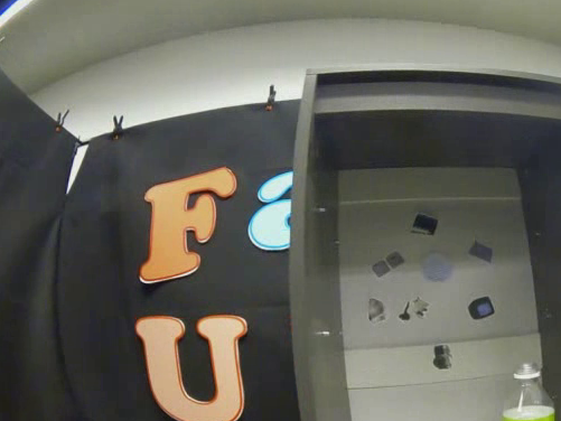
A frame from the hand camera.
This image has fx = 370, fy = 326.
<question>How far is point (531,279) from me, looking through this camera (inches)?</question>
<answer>It's about 20.0 in away.</answer>
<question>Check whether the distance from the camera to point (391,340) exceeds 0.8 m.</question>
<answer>no</answer>
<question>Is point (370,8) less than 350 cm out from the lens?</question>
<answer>yes</answer>
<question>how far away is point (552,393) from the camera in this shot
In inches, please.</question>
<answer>About 15.0 in.</answer>
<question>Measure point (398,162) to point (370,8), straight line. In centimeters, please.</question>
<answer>Best guess: 162.1 cm.</answer>
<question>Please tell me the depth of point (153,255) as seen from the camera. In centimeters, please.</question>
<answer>The depth is 89.9 cm.</answer>
